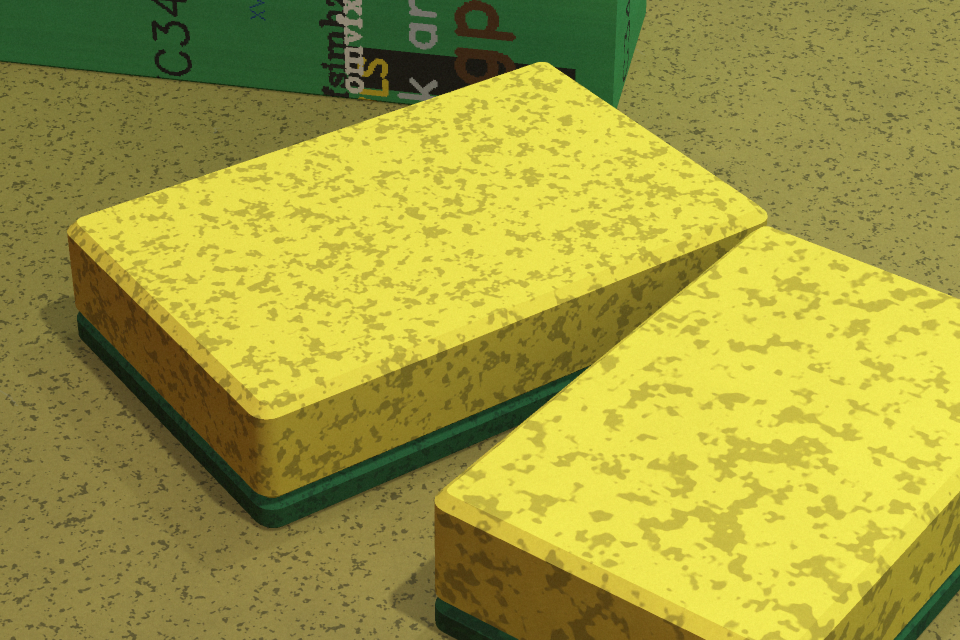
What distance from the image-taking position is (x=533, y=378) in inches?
16.88

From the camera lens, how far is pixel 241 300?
1.378ft

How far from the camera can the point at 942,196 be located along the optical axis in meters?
0.501

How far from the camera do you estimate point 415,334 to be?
41.2 cm

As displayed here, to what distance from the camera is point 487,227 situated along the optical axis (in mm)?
440

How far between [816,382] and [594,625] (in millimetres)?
64

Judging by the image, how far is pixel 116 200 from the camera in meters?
0.498

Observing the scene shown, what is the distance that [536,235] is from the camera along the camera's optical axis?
43.8 centimetres

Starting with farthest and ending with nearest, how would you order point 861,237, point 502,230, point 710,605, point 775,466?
point 861,237, point 502,230, point 775,466, point 710,605

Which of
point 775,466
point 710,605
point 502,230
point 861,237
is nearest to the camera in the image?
point 710,605

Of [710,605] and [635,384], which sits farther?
[635,384]

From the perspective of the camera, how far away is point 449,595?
1.250ft

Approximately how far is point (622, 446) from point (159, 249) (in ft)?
0.338

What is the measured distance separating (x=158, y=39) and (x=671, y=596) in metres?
0.234

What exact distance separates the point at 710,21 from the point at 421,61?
0.082 m

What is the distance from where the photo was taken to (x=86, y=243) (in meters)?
0.437

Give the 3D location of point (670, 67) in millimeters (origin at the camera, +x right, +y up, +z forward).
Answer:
(45, 59, 547)

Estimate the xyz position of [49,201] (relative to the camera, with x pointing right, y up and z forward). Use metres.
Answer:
(-0.092, 0.025, 0.497)

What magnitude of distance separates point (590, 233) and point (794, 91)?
11.7 cm

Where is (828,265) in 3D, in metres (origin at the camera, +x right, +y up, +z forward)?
(0.064, 0.010, 0.426)

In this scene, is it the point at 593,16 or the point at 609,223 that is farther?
the point at 593,16

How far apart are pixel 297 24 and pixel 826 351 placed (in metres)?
0.172

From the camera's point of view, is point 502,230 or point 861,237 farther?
point 861,237
